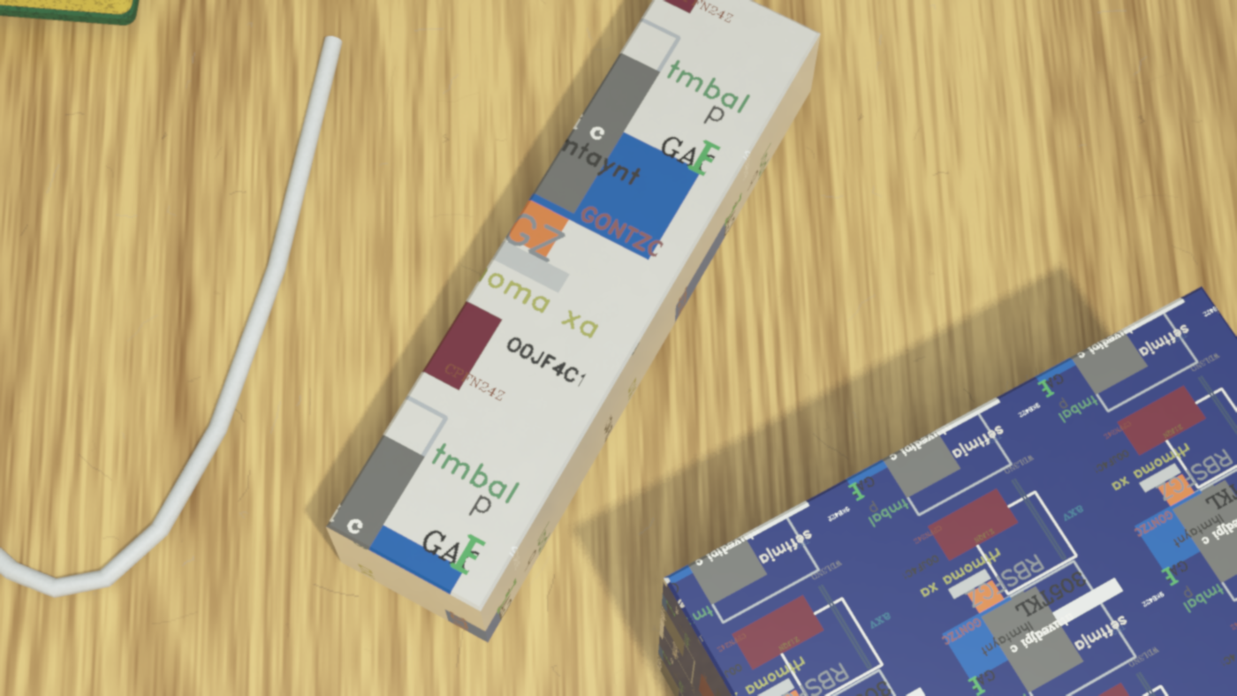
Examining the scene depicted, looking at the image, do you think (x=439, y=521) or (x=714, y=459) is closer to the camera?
(x=439, y=521)

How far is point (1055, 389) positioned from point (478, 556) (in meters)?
0.149

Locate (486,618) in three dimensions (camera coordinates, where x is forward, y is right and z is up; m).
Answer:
(0.581, -0.034, -0.069)

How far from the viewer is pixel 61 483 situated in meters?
0.617

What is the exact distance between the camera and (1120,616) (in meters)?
0.511

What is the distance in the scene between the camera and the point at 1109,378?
0.531 metres

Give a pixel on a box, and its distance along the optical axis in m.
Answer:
(573,308), 0.596 m

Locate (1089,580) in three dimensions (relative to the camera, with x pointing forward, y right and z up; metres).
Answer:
(0.514, 0.106, -0.052)

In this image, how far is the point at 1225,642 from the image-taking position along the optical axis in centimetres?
50.9

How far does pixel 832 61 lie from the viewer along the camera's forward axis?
66.2 cm

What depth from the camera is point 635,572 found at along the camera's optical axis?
608 mm

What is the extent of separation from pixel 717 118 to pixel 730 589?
0.155m

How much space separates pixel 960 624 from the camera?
1.674 feet

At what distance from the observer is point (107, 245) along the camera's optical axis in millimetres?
641

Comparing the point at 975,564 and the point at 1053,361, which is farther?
the point at 1053,361

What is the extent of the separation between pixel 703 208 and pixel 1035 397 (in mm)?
117

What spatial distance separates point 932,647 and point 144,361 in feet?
0.795

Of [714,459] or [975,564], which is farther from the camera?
[714,459]
